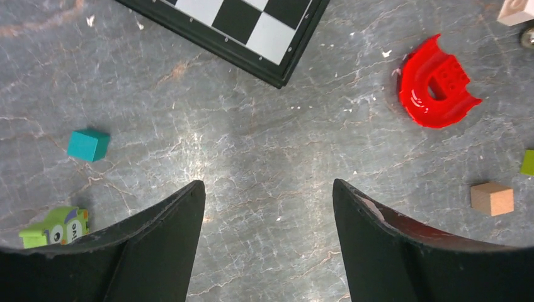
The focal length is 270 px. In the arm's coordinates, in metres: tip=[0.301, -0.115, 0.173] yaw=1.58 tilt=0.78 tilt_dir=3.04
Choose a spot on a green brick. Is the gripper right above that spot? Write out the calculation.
Green brick: at (89, 141)
Spot straight below the gripper: (252, 153)
Gap right in the picture ≈ -0.160 m
Gap up in the picture ≈ 0.018 m
Picture right, in the arm's axes = (cos(yaw), sin(yaw)) = (cos(1.58), sin(1.58)) = (-0.009, 1.000)
Picture up, in the arm's axes = (-sin(yaw), cos(yaw)) = (-1.000, -0.009)
Move = gap right * picture right + gap up * picture up = -0.160 * (-0.009, 1.000) + 0.018 * (-1.000, -0.009) = (-0.017, -0.160) m
Goal = tip + move = (0.301, -0.115) + (-0.017, -0.160) = (0.284, -0.275) m
Length of the move = sqrt((-0.017)^2 + (-0.160)^2) = 0.161 m
Lined up (within 0.02 m)? 0.161 >= 0.02, so no
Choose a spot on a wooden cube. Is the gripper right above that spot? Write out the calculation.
Wooden cube: at (492, 195)
Spot straight below the gripper: (252, 153)
Gap right in the picture ≈ 0.282 m
Gap up in the picture ≈ -0.052 m
Picture right, in the arm's axes = (cos(yaw), sin(yaw)) = (cos(1.58), sin(1.58)) = (-0.009, 1.000)
Picture up, in the arm's axes = (-sin(yaw), cos(yaw)) = (-1.000, -0.009)
Move = gap right * picture right + gap up * picture up = 0.282 * (-0.009, 1.000) + (-0.052) * (-1.000, -0.009) = (0.049, 0.282) m
Goal = tip + move = (0.301, -0.115) + (0.049, 0.282) = (0.350, 0.167) m
Length of the move = sqrt(0.049^2 + 0.282^2) = 0.286 m
Lined up (within 0.02 m)? 0.286 >= 0.02, so no
